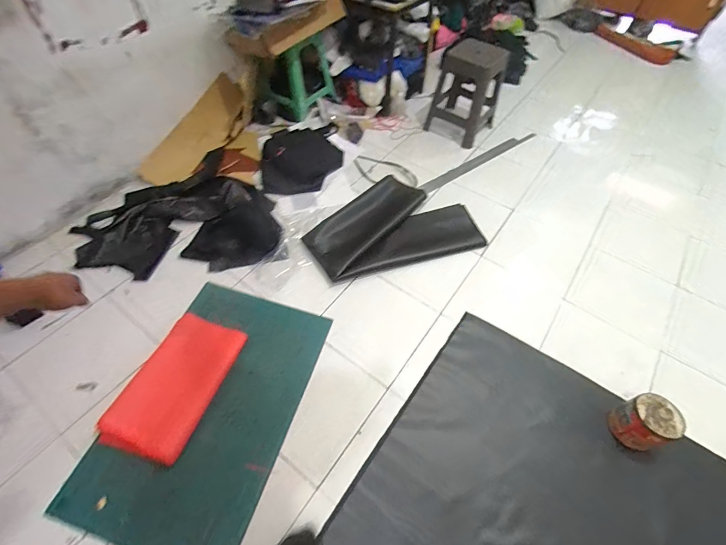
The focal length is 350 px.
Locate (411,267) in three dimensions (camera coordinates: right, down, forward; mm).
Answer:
(224, -22, 1644)

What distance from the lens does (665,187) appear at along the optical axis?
2.07m

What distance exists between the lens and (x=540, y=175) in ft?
6.89

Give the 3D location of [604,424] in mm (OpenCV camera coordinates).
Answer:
(861, 544, 1258)

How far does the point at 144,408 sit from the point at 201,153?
1.67 metres

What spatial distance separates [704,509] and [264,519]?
4.478 ft

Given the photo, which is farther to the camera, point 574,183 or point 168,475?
point 574,183

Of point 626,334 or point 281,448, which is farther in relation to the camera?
point 626,334

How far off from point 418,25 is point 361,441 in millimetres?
2384

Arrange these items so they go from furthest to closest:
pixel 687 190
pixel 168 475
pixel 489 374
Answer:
1. pixel 687 190
2. pixel 489 374
3. pixel 168 475

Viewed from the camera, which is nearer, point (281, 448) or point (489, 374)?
point (281, 448)

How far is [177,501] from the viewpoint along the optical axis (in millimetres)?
1098

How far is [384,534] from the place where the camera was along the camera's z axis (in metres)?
1.06

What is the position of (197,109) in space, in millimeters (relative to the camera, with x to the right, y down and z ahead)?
(-1066, -1048, 2265)

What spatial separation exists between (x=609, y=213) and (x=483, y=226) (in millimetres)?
702

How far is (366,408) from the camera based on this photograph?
4.177ft

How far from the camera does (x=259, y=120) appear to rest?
2.36 m

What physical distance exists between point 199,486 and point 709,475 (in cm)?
162.9

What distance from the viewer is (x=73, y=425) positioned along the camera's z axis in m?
1.20

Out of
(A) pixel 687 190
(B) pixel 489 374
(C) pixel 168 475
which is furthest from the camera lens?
(A) pixel 687 190

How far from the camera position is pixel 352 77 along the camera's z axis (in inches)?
93.57

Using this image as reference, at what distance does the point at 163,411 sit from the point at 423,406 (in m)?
0.92

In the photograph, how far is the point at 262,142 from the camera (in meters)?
2.17
